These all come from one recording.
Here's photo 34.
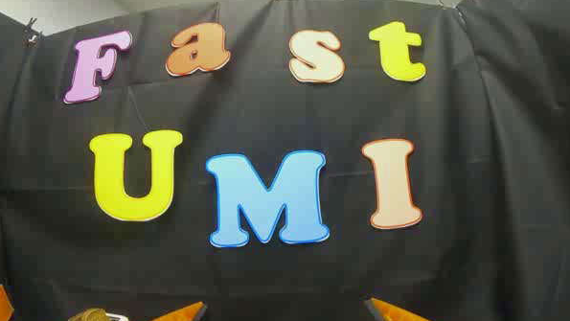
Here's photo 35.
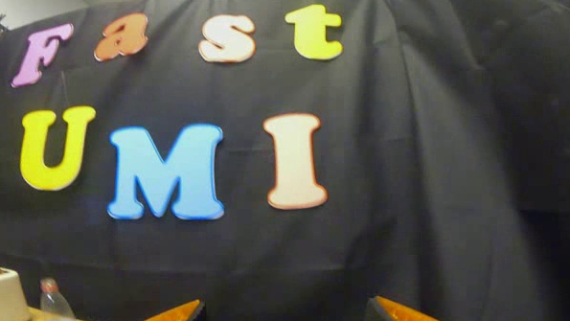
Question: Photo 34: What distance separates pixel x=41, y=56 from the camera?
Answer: Approximately 0.884 metres

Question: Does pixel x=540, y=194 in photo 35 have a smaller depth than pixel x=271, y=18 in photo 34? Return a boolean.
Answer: True

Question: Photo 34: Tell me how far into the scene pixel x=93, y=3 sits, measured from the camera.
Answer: Approximately 1.821 metres

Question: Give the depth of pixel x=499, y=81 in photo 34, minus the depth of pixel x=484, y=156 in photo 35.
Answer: 0.229 metres

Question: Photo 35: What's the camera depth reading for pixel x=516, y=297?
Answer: Approximately 0.487 metres

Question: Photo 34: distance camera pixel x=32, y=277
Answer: Approximately 0.741 metres

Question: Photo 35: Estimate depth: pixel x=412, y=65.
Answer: Approximately 0.890 metres

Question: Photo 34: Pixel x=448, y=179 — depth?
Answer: Approximately 0.933 metres

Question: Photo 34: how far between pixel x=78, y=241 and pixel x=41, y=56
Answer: Approximately 0.848 metres

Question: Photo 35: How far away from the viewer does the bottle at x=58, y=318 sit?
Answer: Approximately 0.358 metres

